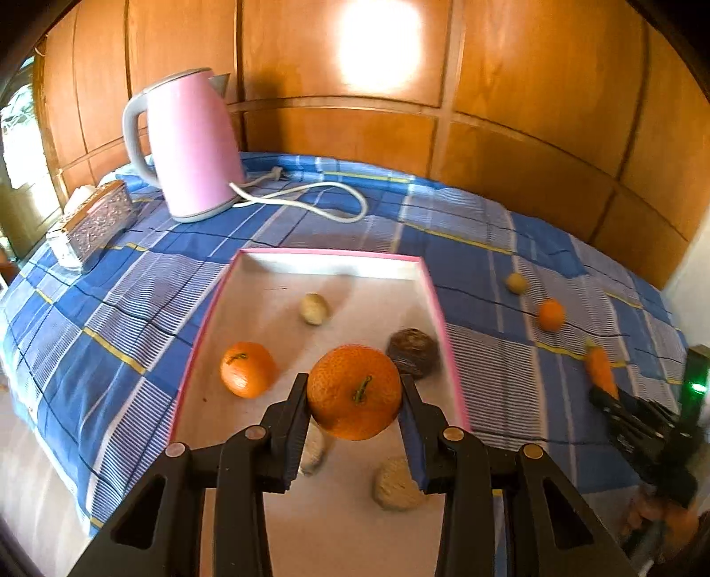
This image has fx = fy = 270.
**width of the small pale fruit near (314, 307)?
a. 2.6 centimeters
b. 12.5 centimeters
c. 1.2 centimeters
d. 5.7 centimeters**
a.

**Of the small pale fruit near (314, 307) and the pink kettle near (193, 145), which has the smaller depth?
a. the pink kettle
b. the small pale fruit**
b.

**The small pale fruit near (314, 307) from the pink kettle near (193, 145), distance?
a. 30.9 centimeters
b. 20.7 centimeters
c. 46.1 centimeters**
a.

